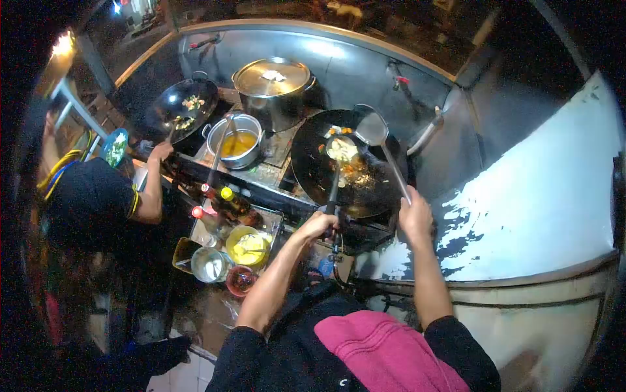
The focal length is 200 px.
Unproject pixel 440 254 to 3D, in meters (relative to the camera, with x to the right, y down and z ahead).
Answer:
(0.332, 0.140, 0.468)

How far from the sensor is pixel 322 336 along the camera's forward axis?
0.280 metres

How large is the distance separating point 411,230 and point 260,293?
0.350 meters

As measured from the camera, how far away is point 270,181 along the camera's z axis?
772 mm

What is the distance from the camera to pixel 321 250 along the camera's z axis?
1.463 metres

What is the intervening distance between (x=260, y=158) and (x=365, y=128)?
17.48 inches

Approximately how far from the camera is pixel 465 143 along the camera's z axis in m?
0.600

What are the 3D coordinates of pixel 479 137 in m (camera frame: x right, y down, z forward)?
(0.570, -0.237, 0.519)

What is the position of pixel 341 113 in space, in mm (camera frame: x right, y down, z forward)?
(100, -436, 903)

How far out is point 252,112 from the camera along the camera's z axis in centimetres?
77.4

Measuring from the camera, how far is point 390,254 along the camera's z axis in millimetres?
800

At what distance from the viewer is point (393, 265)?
747mm

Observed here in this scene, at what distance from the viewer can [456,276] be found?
380 mm

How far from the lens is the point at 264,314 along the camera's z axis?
1.144 feet

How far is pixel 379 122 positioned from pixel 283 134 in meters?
0.438

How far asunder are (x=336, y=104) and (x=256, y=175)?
0.527m
